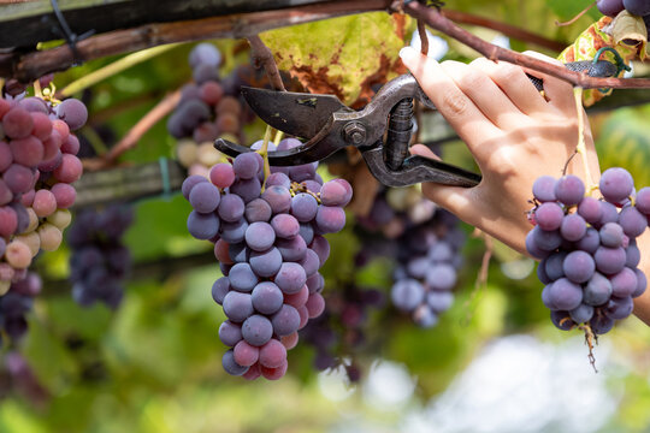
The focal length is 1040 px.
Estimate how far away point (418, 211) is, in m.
0.874
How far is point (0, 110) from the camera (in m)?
0.471
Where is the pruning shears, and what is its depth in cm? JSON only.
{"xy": [362, 129], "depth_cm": 52.2}
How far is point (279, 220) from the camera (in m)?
0.506
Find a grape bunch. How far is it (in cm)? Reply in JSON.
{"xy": [266, 254], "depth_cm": 50.4}
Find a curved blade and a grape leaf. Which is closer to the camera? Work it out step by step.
Curved blade: pixel (293, 110), depth ≈ 53.2 cm
Grape leaf: pixel (342, 53), depth ≈ 63.6 cm
Compare the depths: 53.2 < 63.6
Closer: curved blade
